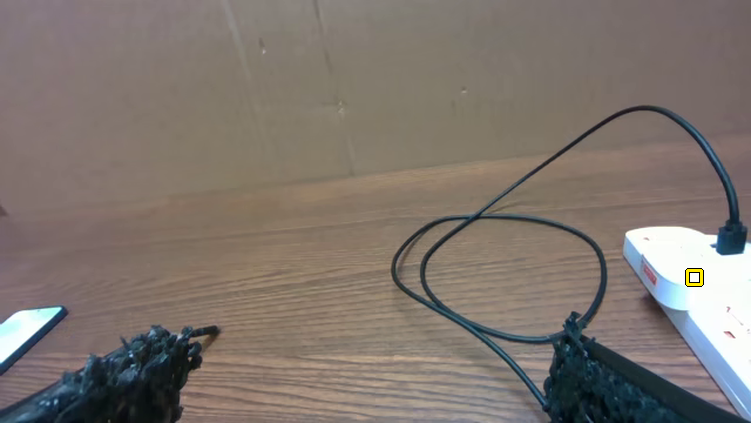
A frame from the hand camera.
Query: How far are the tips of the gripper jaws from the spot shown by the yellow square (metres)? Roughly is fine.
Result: Roughly 0.27 meters
